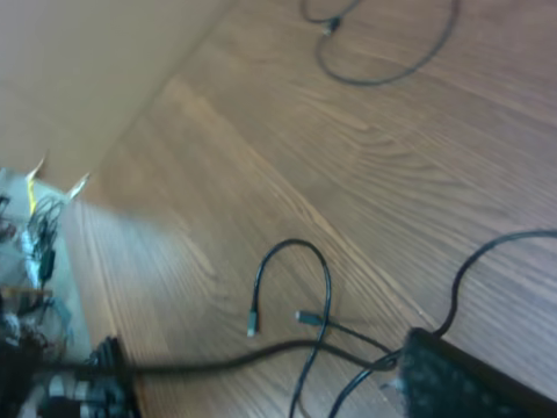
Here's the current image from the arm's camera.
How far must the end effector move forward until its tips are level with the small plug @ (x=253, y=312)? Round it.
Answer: approximately 30 centimetres
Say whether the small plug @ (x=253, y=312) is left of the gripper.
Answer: no
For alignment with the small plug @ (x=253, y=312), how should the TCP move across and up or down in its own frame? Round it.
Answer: 3 centimetres right / 24 centimetres down
